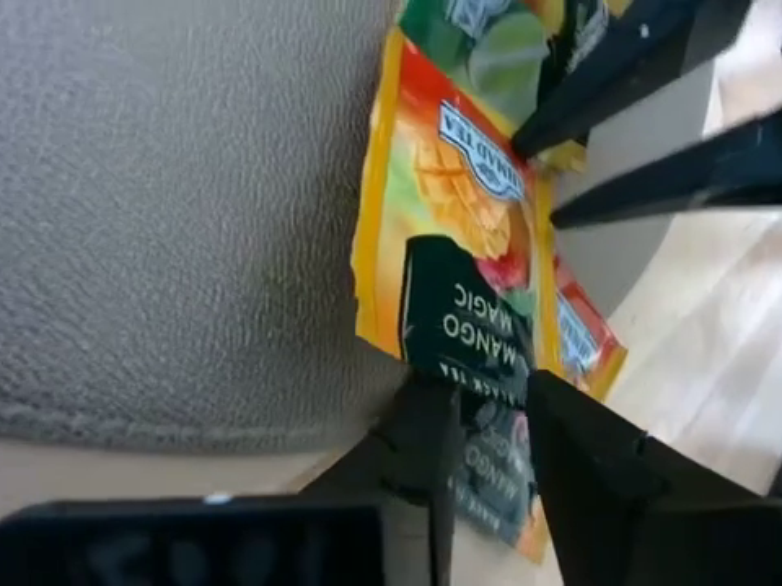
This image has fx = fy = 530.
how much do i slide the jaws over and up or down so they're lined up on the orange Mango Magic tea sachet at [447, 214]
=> left by 0.4 inches; up by 1.4 inches
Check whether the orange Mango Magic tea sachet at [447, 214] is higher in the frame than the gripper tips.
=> yes
